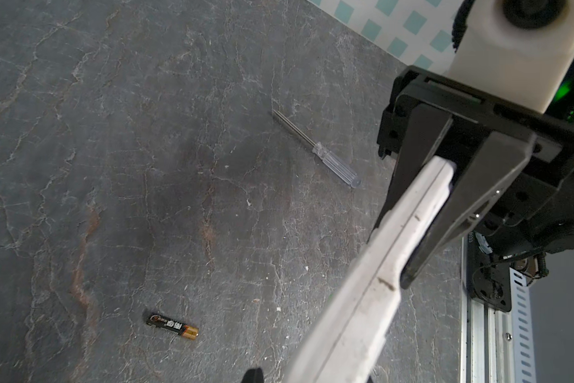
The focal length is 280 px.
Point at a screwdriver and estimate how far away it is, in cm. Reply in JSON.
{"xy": [340, 168], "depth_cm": 37.8}
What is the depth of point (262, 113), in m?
0.365
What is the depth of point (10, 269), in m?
0.225
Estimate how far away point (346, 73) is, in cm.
45.2
